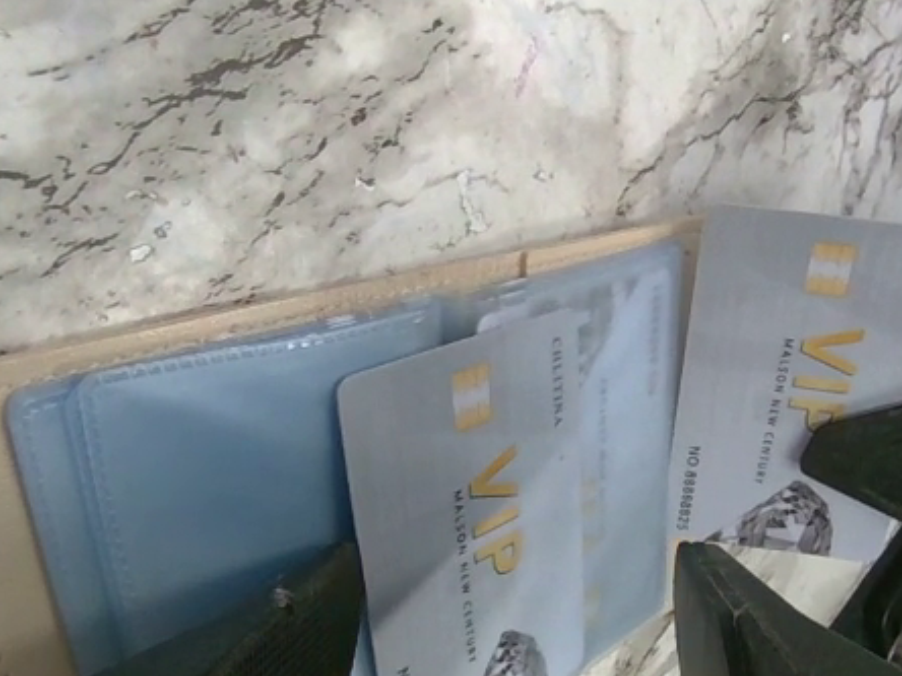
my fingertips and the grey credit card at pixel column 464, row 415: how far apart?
2.8 cm
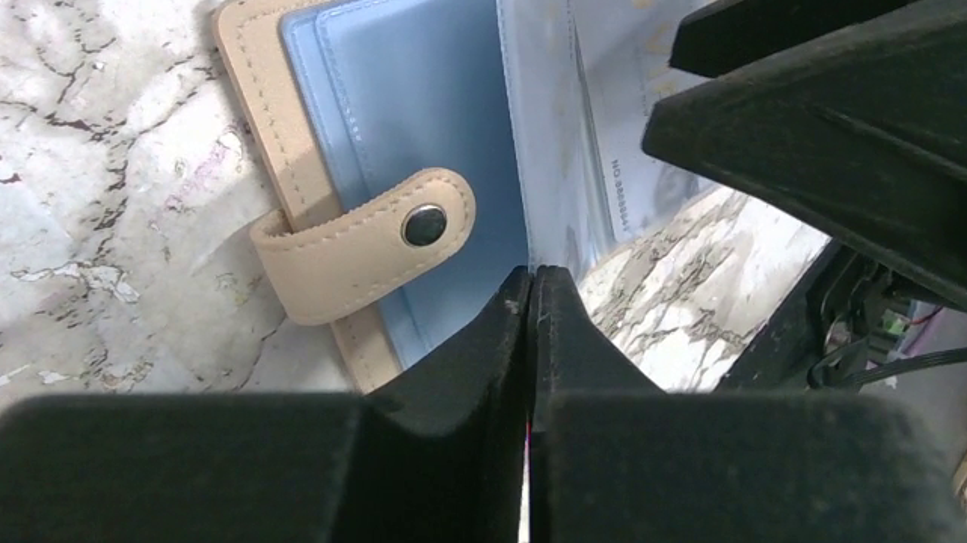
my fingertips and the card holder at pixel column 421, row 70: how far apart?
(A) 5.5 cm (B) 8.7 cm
A
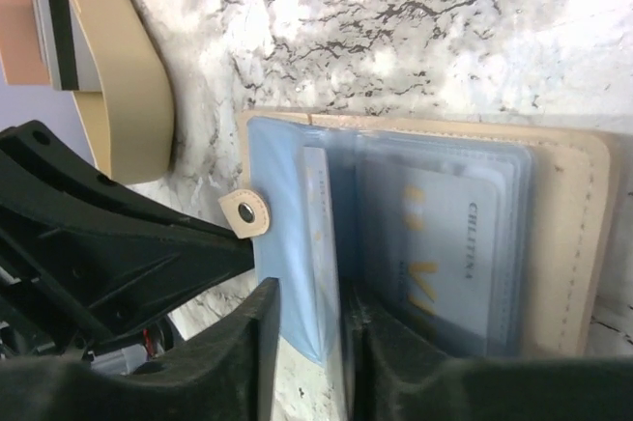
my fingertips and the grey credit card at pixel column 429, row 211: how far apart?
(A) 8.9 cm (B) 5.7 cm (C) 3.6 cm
B
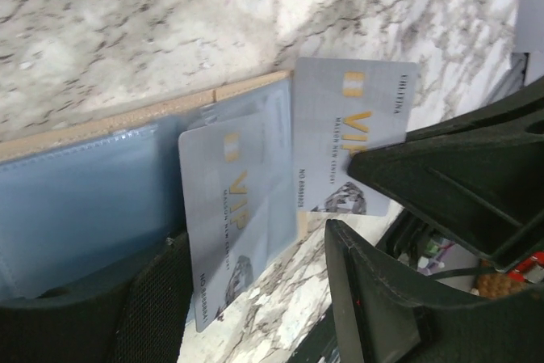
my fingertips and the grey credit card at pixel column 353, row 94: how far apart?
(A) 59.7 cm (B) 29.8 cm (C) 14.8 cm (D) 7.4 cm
D
